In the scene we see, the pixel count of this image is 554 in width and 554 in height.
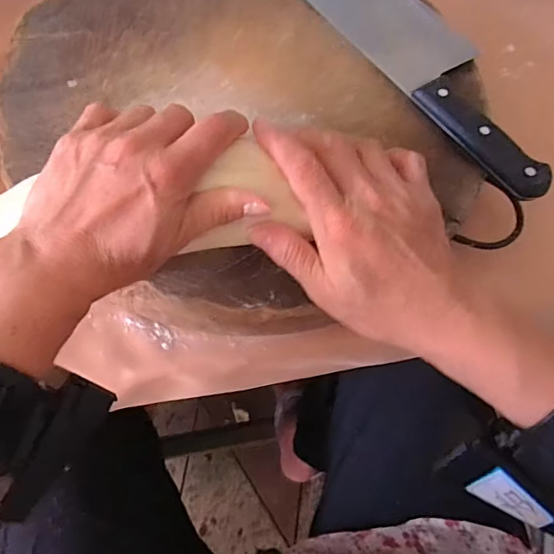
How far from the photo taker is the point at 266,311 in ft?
1.001

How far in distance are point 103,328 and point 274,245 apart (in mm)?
136

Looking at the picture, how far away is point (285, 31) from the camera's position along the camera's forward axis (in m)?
0.401

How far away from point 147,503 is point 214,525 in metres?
0.527

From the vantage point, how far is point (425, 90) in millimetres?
366

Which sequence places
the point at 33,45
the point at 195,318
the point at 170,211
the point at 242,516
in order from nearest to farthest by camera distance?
the point at 170,211, the point at 195,318, the point at 33,45, the point at 242,516

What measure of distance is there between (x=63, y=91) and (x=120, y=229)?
18.3cm

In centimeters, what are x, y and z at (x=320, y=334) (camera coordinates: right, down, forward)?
(2.9, 3.8, 33.9)

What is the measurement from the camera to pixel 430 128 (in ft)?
1.195

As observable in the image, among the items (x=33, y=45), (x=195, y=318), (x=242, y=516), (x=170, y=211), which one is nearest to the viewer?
(x=170, y=211)

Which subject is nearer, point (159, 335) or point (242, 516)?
point (159, 335)

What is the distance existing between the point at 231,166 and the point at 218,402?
791 millimetres

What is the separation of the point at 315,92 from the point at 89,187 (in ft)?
0.685

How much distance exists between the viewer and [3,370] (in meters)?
0.204

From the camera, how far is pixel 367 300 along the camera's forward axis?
262 millimetres

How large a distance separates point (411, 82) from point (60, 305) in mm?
297

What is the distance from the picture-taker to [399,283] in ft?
0.853

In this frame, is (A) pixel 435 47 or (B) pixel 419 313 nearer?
(B) pixel 419 313

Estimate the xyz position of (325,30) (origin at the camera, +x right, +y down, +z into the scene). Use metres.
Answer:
(0.038, -0.198, 0.402)

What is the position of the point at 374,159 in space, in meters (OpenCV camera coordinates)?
(0.055, -0.066, 0.284)

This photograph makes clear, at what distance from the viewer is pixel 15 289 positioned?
218 mm

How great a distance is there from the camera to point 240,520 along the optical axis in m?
0.926

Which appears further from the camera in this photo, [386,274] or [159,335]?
[159,335]
